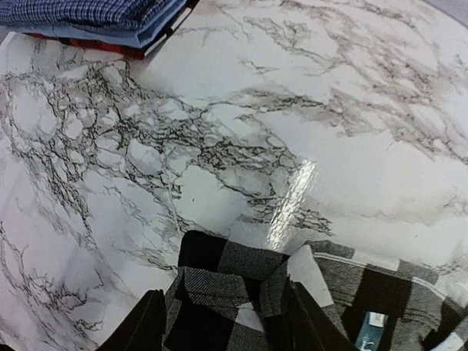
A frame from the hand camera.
The cloth seen at <86, 7> sideways from the fingers: how far?
A) right 107 mm B) left 107 mm
Answer: B
if the hand moves 60 mm straight ahead, does it still fall short of the cloth seen at <86, 7>
A) Yes B) No
Answer: A
Vertical misalignment, gripper frame, to the cloth seen at <86, 7>: how much and which way?
A) up 131 mm B) down 131 mm
Answer: A
